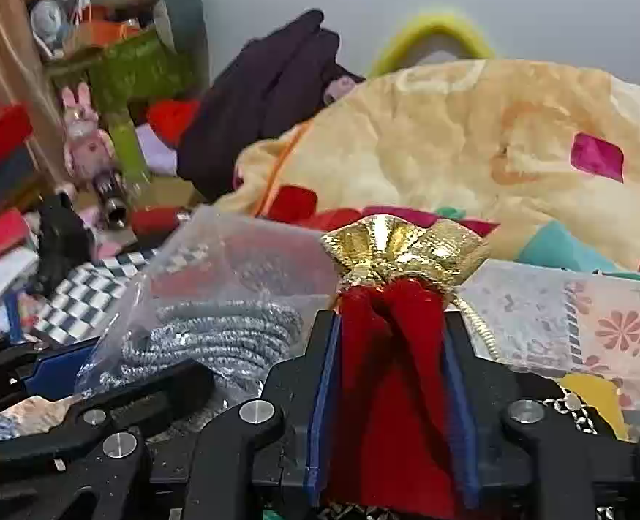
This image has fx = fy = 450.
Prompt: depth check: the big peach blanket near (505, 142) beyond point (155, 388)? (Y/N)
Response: Y.

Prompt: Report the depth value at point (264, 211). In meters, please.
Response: 0.630

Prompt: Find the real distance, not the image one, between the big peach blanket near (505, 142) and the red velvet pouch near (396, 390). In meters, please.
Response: 0.590

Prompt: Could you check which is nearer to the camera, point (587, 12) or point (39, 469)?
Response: point (39, 469)

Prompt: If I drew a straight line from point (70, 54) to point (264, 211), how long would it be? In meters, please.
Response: 1.226

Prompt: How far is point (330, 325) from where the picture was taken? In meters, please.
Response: 0.112

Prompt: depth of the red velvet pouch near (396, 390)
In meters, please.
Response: 0.108

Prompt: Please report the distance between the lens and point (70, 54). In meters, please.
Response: 1.295

